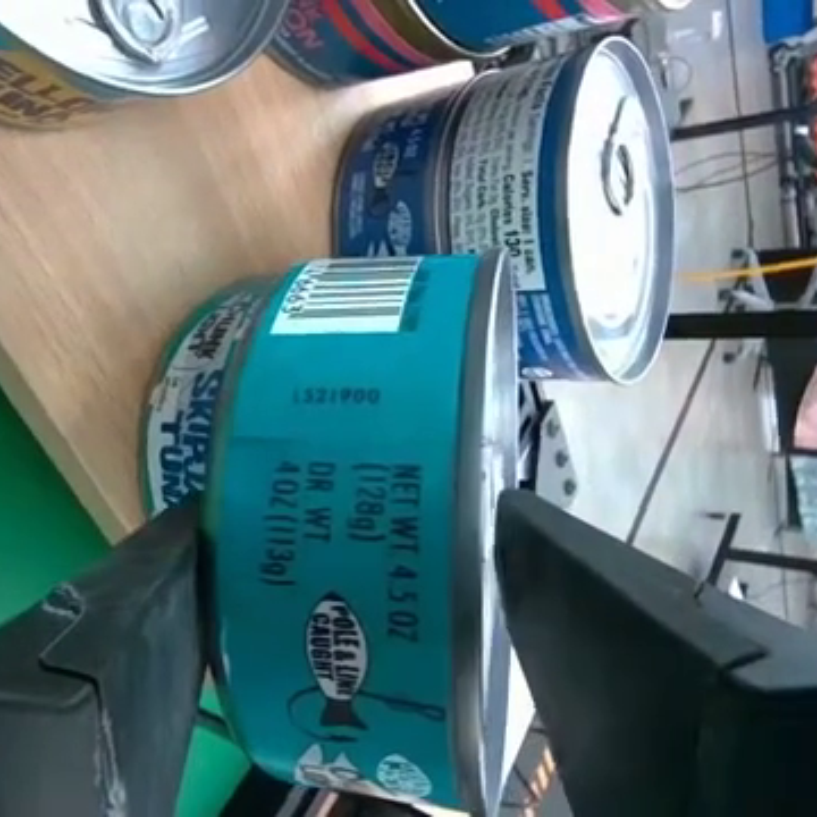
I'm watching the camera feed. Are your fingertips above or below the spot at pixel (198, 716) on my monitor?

The fingertips appear above the spot at pixel (198, 716) in the picture.

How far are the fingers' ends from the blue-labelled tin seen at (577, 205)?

Estimated at 3.9 in.

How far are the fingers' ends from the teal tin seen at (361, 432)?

Estimated at 0.8 in.

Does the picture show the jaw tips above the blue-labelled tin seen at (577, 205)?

No.

